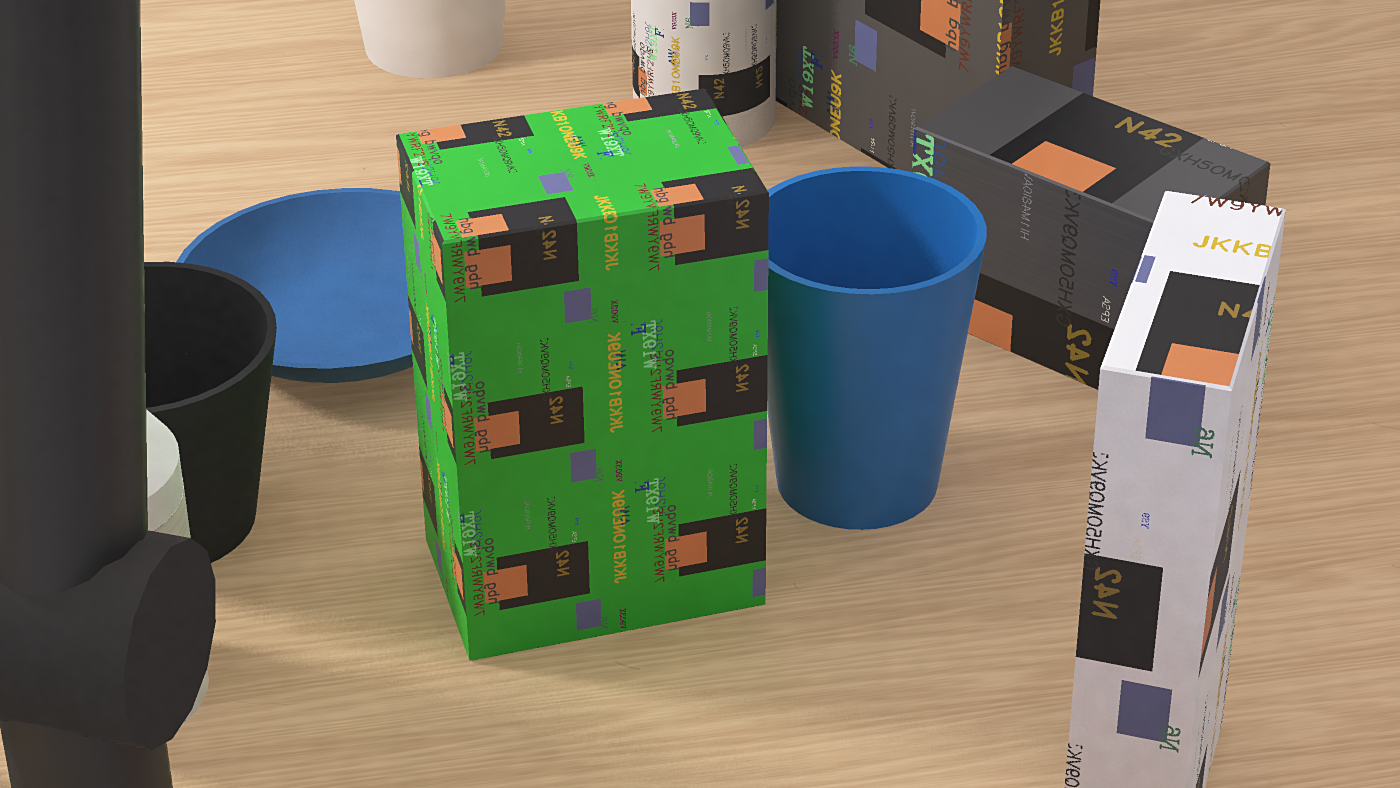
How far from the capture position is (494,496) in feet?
3.033

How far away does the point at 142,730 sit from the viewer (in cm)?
72.9

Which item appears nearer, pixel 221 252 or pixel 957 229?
pixel 957 229

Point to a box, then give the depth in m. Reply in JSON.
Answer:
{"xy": [1172, 496], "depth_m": 0.776}

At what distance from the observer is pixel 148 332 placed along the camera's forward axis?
1.024 meters

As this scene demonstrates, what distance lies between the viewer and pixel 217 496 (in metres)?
0.983

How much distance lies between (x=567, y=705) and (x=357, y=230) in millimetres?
279

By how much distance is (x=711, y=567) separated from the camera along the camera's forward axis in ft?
3.168

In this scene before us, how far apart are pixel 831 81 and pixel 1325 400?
0.261m

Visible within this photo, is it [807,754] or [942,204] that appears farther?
[942,204]

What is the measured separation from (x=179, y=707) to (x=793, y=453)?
1.014 ft

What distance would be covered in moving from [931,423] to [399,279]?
24.6cm

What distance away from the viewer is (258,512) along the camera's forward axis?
102.5 centimetres

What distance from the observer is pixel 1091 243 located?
3.451 ft

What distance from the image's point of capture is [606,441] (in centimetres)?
92.5

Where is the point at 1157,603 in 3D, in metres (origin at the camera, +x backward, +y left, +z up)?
(-0.796, -0.122, -0.056)

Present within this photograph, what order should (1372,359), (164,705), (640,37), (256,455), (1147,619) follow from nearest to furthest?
(164,705)
(1147,619)
(256,455)
(1372,359)
(640,37)

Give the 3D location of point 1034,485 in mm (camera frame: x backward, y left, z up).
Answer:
(-1035, -116, -32)
